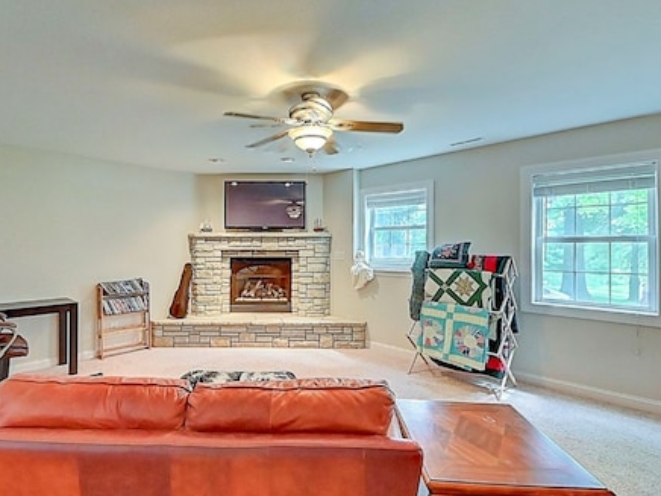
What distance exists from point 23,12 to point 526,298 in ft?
14.6

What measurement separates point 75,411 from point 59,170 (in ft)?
14.5

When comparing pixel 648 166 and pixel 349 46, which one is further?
pixel 648 166

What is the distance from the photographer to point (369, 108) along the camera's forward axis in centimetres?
340

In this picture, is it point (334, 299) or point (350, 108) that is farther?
point (334, 299)

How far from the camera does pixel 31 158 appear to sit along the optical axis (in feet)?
14.8

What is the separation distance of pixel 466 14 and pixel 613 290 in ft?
9.91

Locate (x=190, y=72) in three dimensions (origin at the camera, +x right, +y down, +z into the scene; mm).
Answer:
(-843, -1046, 2603)

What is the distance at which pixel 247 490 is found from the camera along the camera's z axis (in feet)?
3.87

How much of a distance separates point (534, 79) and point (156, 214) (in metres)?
4.61

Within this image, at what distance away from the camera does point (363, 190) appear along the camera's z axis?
5957 mm

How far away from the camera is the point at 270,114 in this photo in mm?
3476

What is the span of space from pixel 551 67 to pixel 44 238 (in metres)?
4.91

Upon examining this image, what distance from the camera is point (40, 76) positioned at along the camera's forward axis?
2607 millimetres

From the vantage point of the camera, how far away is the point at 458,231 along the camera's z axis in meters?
5.03

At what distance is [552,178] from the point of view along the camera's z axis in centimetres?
434

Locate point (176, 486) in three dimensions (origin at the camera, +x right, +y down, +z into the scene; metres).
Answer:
(-0.42, 0.65, 1.16)

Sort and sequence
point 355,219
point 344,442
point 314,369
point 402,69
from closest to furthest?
point 344,442 → point 402,69 → point 314,369 → point 355,219

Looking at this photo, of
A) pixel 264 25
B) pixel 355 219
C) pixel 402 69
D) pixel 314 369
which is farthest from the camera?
pixel 355 219

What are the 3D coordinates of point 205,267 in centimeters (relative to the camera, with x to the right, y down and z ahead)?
(-178, 28, 609)

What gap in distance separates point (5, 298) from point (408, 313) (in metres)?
4.43

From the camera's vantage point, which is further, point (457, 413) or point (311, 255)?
point (311, 255)

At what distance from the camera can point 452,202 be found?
5.08 metres
